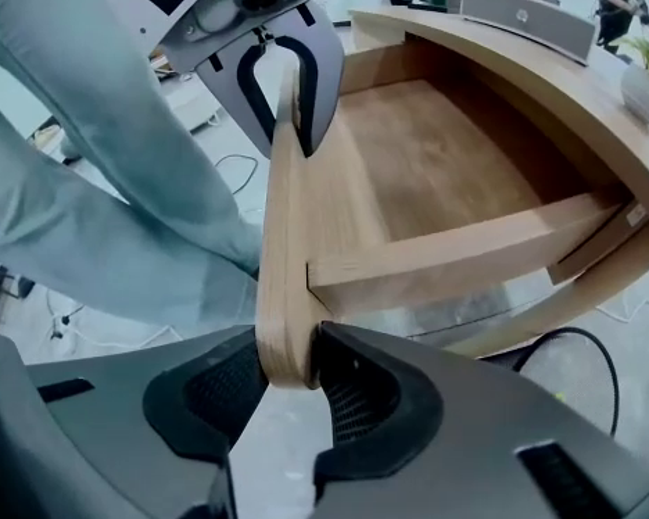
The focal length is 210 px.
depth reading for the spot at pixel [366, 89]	277 mm
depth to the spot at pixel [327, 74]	109 mm
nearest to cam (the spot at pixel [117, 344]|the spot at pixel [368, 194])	The spot at pixel [368, 194]
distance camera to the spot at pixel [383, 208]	188 mm
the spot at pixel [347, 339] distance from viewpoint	90 mm
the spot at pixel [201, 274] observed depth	323 mm
